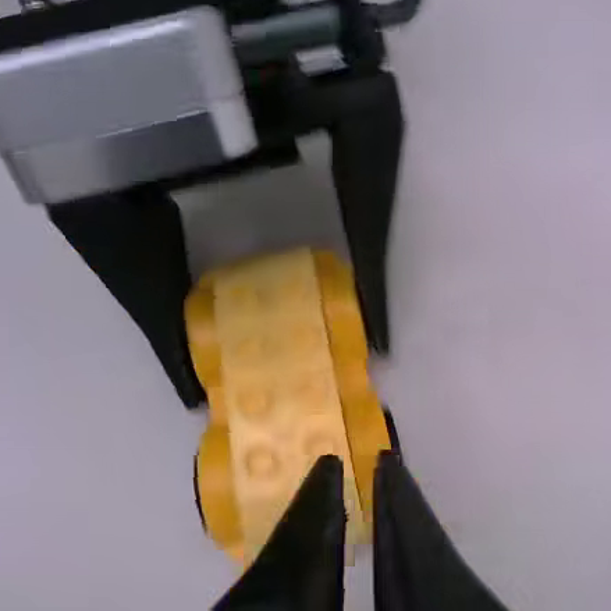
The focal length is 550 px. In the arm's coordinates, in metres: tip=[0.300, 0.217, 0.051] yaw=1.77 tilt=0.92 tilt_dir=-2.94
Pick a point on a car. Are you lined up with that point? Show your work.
Car: pixel (273, 376)
Spot straight below the gripper: (360, 483)
Gap right in the image ≈ -0.025 m
Gap up in the image ≈ 0.036 m
Image right, in the arm's axes = (cos(yaw), sin(yaw)) = (cos(1.77), sin(1.77)) = (-0.198, 0.980)
Image up, in the arm's axes = (-sin(yaw), cos(yaw)) = (-0.980, -0.198)
Move = gap right × image right + gap up × image up = -0.025 × (-0.198, 0.980) + 0.036 × (-0.980, -0.198) = (-0.030, -0.032) m
Goal = tip + move = (0.300, 0.217) + (-0.030, -0.032) = (0.270, 0.185) m
Distance to move = √((-0.030)² + (-0.032)²) = 0.044 m
Lined up (within 0.02 m)? 0.044 ≥ 0.02, so no
